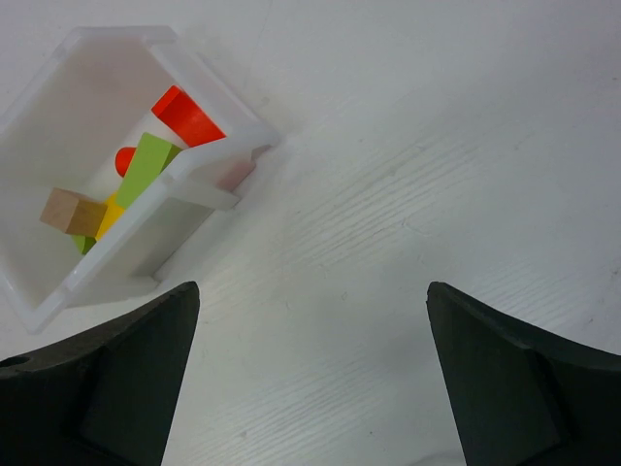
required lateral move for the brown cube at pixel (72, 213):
left
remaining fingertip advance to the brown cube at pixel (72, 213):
83 mm
